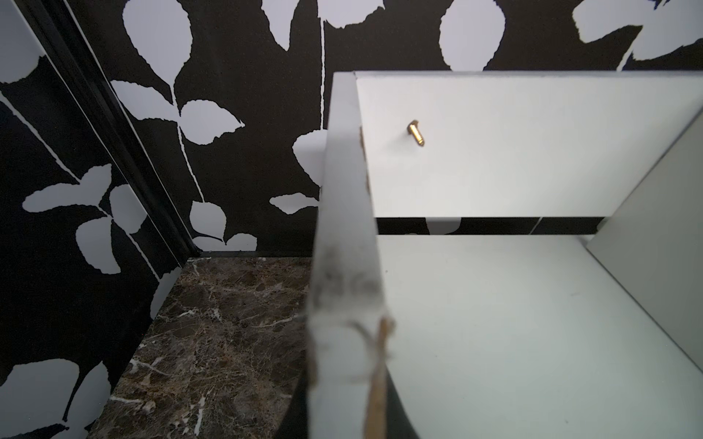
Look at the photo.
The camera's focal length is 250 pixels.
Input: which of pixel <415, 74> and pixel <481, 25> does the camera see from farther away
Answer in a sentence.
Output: Pixel <481, 25> is the farther one.
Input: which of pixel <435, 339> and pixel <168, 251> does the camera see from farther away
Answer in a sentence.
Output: Pixel <168, 251> is the farther one.
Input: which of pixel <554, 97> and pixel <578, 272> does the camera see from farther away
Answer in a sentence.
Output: Pixel <578, 272> is the farther one.
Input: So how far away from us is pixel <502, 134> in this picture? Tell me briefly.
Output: Somewhere near 5.6 inches.
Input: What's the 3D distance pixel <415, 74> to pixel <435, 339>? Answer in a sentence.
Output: It comes to 5.3 inches.
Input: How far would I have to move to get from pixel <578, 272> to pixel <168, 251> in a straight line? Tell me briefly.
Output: About 24.1 inches, straight-line.
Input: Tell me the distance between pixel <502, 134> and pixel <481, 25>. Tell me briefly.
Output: Approximately 9.8 inches.
